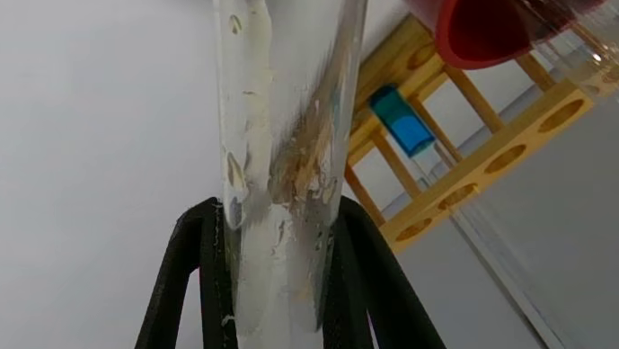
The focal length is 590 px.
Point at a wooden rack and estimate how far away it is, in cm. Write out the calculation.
Position in the image: (404, 64)
Opposite edges: (388, 36), (496, 181)
Size in pixels = √((496 − 388)² + (181 − 36)²) = 181 px
Actual size ≈ 9.3 cm
Distance from the camera = focal length × actual size / size in pixels = 590 × 9.3 / 181 = 30.3 cm
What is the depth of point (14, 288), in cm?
36.1
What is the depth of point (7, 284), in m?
0.353
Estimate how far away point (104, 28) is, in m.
0.217
